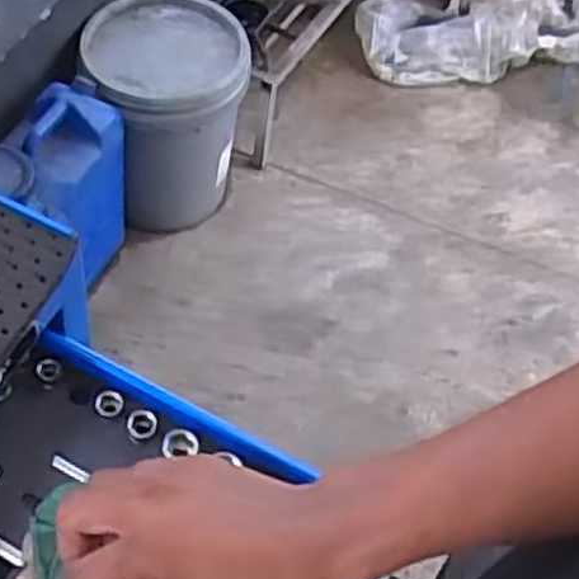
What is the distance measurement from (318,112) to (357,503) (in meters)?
1.654

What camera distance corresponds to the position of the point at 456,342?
1.775 metres

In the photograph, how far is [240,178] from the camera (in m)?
1.900

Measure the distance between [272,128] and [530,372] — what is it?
2.397 ft

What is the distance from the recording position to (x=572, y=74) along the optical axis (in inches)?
90.17

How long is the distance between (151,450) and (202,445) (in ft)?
0.115

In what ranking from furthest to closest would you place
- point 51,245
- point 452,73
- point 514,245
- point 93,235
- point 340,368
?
point 452,73 → point 514,245 → point 340,368 → point 93,235 → point 51,245

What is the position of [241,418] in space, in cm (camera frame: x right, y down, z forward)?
(-8.7, 22.3, 162.1)

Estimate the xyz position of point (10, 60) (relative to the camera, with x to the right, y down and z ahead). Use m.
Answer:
(-0.448, -0.370, 1.386)

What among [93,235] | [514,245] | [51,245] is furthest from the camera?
[514,245]

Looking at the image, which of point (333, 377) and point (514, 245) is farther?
point (514, 245)

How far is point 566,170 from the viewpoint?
6.891 ft

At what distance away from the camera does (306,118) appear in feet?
6.639

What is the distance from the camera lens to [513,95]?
2211 mm

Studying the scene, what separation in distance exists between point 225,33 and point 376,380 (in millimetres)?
695

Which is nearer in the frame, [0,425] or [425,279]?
[0,425]

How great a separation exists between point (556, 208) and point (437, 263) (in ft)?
1.125

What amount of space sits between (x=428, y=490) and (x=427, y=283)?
1401 mm

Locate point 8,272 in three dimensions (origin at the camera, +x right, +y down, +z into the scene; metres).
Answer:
(-0.190, -0.011, 0.595)

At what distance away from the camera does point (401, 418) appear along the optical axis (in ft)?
5.484

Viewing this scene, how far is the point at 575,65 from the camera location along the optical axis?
2305 millimetres

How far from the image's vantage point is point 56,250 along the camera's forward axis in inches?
23.79

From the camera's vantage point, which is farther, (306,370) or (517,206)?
(517,206)
